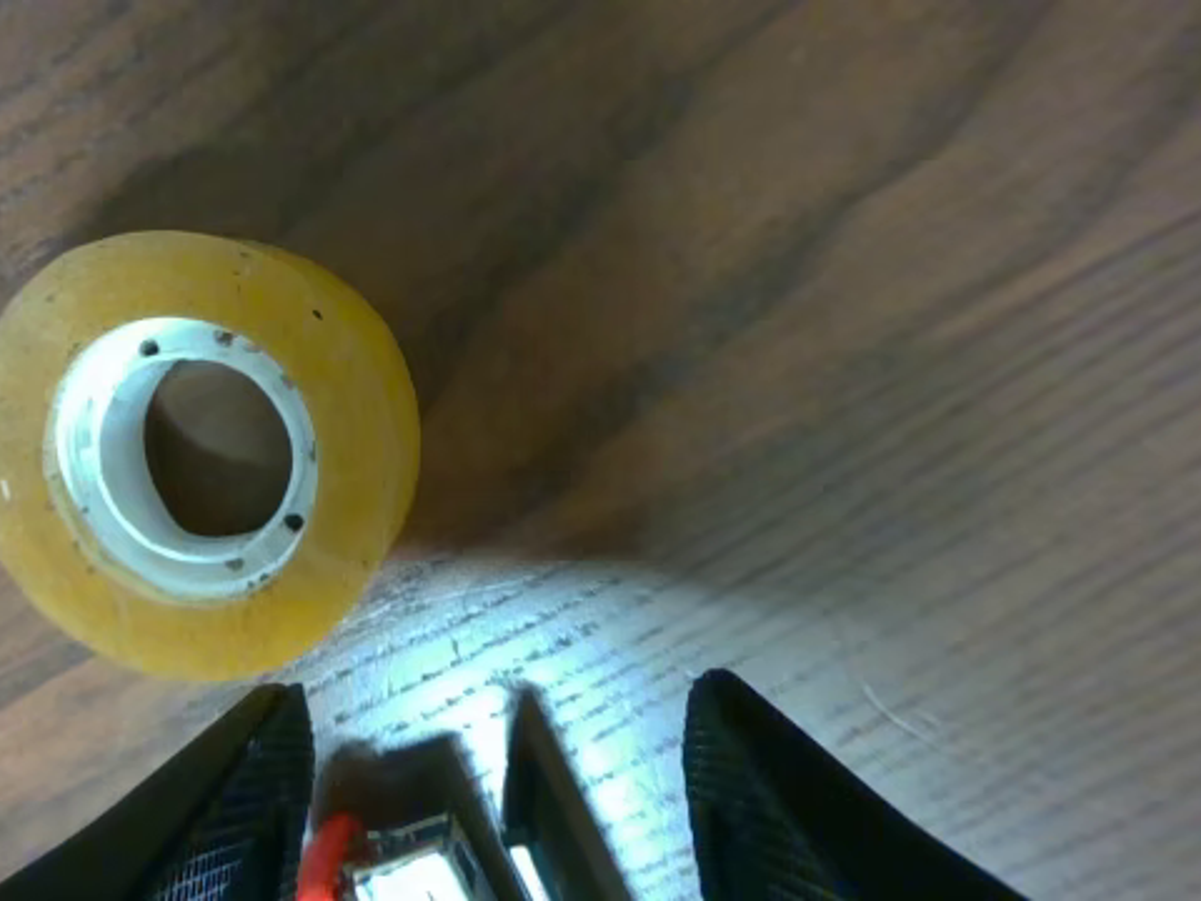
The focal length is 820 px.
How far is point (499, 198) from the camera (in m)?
0.11
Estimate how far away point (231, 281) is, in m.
0.09
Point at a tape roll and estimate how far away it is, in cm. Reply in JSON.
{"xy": [193, 604], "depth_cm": 10.3}
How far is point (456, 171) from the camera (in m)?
0.11
